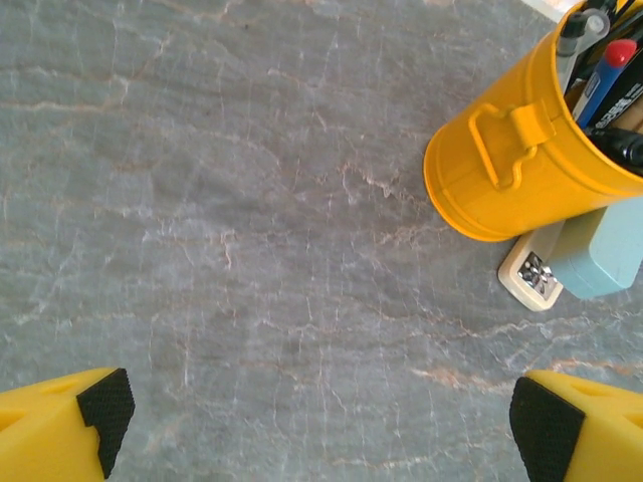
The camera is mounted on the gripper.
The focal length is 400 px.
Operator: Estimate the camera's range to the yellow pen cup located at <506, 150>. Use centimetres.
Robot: 18.9
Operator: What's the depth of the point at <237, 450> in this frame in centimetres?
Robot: 20.9
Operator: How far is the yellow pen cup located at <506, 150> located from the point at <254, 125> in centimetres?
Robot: 14.8
